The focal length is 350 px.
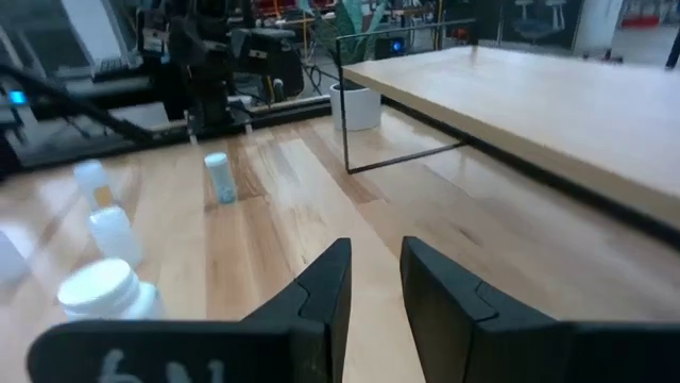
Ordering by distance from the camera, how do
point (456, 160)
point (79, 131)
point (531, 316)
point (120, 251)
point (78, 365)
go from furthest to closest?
point (79, 131) > point (456, 160) > point (120, 251) > point (531, 316) > point (78, 365)

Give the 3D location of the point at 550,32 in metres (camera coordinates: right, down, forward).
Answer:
(1.888, -1.494, 3.140)

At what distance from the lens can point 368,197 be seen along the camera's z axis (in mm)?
432

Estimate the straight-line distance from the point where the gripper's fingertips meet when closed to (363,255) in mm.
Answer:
228

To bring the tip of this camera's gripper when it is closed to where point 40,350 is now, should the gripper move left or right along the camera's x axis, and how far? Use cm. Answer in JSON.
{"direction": "left", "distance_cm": 4.2}

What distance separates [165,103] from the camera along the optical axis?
1.004 metres

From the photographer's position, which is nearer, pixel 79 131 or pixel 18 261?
pixel 18 261

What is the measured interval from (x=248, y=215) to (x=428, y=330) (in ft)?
1.188

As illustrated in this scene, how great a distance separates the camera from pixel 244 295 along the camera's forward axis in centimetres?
30.0

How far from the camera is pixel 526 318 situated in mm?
60

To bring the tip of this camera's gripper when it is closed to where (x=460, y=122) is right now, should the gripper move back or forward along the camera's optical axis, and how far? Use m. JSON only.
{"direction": "forward", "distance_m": 0.126}

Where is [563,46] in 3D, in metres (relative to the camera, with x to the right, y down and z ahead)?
(2.066, -1.408, 3.234)

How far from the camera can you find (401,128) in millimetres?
644

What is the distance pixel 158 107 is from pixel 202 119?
455 millimetres

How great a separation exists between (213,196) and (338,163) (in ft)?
0.610

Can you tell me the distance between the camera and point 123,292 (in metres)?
0.206

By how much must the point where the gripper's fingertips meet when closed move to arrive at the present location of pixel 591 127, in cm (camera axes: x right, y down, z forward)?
(12.5, -5.6, 7.9)

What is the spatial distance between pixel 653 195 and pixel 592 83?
0.169 m

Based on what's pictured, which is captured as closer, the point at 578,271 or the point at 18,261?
the point at 578,271

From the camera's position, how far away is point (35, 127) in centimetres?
78.0

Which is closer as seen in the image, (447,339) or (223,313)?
(447,339)

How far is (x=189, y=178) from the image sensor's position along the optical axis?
1.726 ft

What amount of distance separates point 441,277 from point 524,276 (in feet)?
0.852

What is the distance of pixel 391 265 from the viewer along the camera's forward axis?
319 mm

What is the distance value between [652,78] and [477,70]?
132 mm

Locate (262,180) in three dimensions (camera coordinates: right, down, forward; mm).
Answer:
(-119, -21, 496)

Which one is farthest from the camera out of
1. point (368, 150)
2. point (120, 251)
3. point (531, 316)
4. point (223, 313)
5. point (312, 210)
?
point (368, 150)
